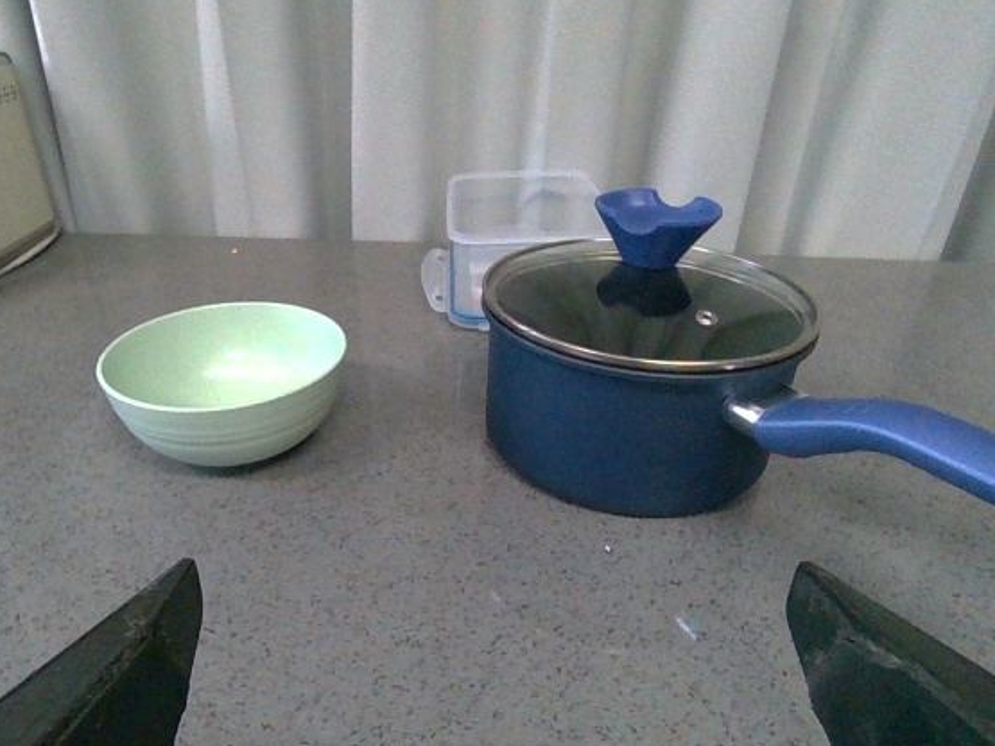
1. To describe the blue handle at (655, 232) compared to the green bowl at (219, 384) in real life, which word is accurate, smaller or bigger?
smaller
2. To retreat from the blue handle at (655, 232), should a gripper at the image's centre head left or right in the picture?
left
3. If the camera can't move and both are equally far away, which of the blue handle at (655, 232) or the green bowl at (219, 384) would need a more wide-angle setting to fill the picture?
the green bowl
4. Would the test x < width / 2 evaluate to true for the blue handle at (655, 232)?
no
